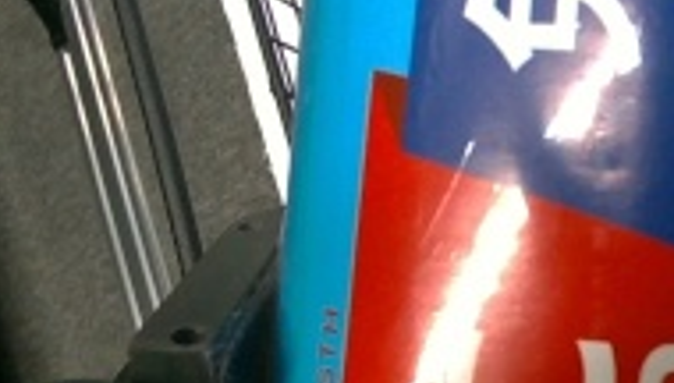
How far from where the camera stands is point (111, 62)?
114.0cm

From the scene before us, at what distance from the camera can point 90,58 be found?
116.3cm

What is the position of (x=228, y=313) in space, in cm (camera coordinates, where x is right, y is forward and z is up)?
(-1.0, 7.9, -1.2)

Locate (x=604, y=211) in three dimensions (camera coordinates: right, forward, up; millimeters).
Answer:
(21, 58, -2)

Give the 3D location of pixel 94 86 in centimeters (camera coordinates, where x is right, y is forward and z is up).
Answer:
(-33.3, 115.6, 14.6)

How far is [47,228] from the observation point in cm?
119.1

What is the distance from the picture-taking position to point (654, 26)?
0.191ft

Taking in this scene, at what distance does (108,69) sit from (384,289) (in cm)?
113.6

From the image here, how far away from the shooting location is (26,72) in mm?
1238

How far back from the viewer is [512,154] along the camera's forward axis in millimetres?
60

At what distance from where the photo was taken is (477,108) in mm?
62

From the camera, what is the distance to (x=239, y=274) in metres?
0.09

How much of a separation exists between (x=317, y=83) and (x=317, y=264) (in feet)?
0.06

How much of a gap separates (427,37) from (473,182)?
0.043ft

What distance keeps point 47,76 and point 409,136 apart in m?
1.23

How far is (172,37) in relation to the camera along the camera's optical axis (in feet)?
3.55

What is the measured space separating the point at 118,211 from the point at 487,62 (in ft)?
3.59
